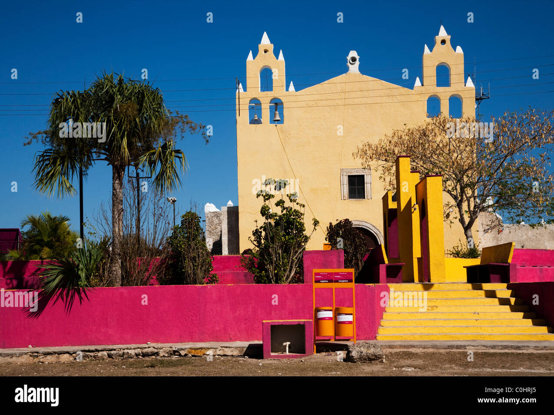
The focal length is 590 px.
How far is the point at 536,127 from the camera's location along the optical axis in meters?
21.2

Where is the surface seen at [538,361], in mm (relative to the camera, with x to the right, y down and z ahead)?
(4593, 2717, 10348)

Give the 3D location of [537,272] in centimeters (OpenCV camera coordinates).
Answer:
(749, 188, 1694)

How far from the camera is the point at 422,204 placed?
643 inches

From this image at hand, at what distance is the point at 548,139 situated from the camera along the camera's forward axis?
21.0 metres

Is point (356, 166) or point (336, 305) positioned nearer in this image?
point (336, 305)

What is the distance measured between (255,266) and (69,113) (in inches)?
256

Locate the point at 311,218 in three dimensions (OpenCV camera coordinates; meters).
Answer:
(1.51, 0.48, 25.44)

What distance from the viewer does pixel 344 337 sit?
1168cm

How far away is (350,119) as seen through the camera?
25.9 metres

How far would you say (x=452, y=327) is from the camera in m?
13.1

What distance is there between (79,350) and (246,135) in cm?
1532

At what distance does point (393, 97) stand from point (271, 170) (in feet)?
20.6

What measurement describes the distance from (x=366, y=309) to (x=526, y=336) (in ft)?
11.3

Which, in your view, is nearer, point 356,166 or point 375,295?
point 375,295

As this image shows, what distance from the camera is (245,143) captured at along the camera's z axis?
2573 cm

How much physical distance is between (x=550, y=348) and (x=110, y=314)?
29.8 ft

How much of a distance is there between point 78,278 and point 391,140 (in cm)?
1489

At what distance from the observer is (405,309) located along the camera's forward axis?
14086 mm

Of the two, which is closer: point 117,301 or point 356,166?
point 117,301

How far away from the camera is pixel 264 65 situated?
86.3ft
